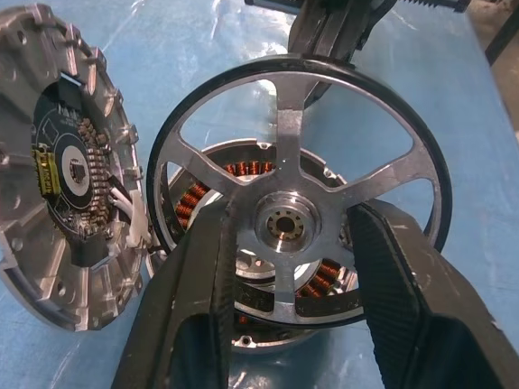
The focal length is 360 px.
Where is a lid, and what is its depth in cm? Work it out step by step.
Location: (56, 171)
Edge pixels: (33, 4), (74, 329)
Size in pixels = √((74 − 33)² + (329 − 4)²) = 328 px
Actual size ≈ 8.5 cm
Depth = focal length × actual size / size in pixels = 360 × 8.5 / 328 = 9.3 cm
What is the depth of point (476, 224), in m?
0.207
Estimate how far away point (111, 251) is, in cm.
12.0
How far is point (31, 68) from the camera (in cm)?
8.9
